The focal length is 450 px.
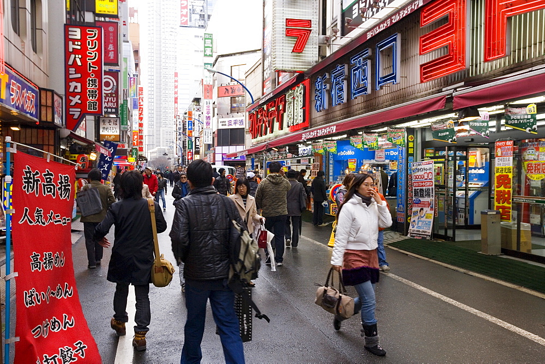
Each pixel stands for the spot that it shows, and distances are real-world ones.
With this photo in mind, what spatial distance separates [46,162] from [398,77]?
31.7ft

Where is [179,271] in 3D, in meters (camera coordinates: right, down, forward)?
(-1.60, 1.54, 7.74)

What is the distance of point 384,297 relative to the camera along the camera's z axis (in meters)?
6.65

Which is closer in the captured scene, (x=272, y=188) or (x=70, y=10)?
(x=272, y=188)

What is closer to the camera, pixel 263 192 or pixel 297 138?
pixel 263 192

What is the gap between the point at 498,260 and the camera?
8992 mm

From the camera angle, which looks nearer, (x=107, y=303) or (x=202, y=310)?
(x=202, y=310)

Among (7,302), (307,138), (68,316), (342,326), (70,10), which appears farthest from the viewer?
(70,10)

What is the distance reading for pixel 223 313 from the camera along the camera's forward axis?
3.70 m

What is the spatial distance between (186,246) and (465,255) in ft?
24.9

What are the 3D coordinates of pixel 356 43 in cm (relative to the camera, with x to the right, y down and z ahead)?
(248, -411, 1339)

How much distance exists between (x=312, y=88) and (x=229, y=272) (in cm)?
1531

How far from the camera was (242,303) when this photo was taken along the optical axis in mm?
4035

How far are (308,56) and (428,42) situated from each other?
7.72 metres

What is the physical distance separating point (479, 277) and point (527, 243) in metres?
2.02

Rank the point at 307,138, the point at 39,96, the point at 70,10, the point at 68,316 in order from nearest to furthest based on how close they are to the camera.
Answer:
the point at 68,316
the point at 39,96
the point at 307,138
the point at 70,10

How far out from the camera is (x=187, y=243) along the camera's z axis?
364 cm

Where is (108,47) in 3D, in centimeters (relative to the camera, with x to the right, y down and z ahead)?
(-815, -672, 2250)

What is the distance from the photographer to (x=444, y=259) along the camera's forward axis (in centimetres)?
931

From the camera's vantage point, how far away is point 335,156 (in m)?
17.5

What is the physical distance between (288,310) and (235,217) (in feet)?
8.86

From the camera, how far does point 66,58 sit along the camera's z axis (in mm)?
15430

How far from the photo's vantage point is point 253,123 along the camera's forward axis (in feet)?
93.8
